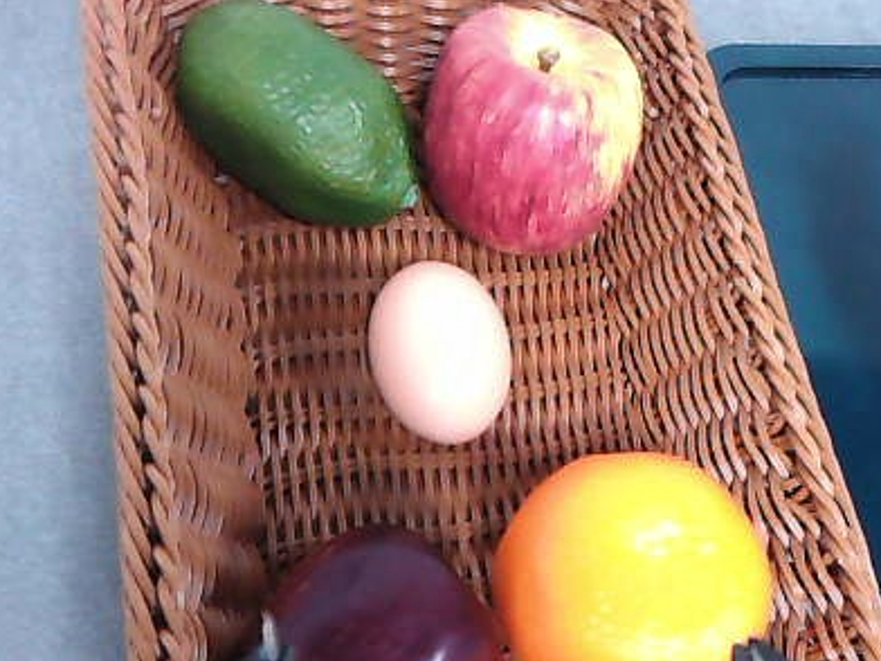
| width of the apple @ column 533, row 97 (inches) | 2.6 |
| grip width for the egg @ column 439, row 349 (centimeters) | 4.2 |
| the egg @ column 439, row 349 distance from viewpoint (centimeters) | 30.1 |
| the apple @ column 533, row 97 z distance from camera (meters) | 0.304 |
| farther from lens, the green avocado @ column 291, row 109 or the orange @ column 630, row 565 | green avocado |
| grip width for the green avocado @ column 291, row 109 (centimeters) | 5.3 |
